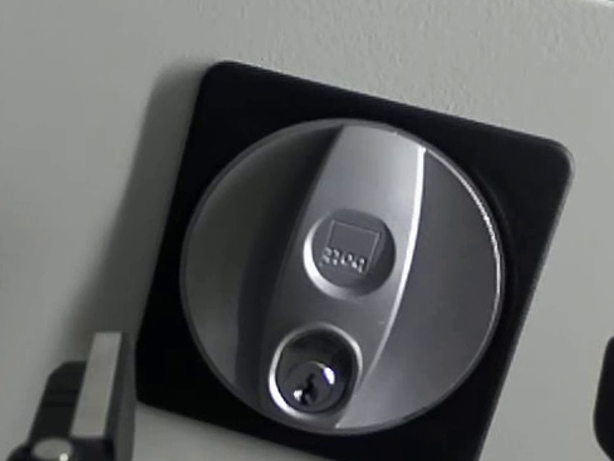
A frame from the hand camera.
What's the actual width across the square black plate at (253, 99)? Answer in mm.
86 millimeters
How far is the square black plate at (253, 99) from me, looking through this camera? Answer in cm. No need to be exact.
20 centimeters
